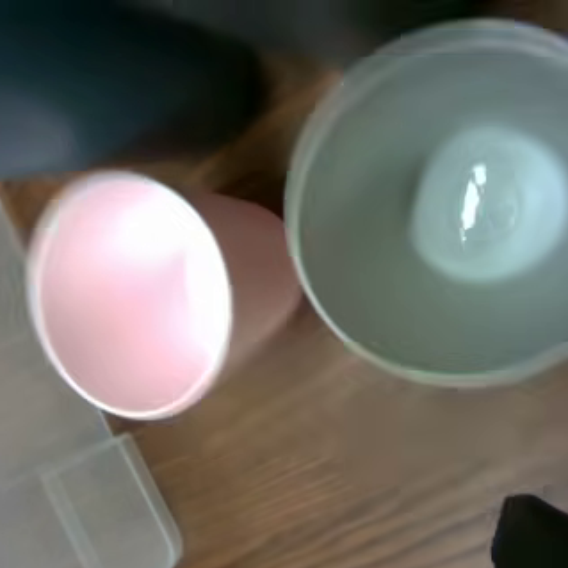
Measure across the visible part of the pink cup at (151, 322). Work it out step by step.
True size: about 7.1 cm
Opposite edges: (128, 417), (183, 198)
Apparent size = sqrt((183 - 128)^2 + (417 - 198)^2) = 226 px
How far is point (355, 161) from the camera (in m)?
0.161
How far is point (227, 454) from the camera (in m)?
0.271
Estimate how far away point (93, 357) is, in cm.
19.9
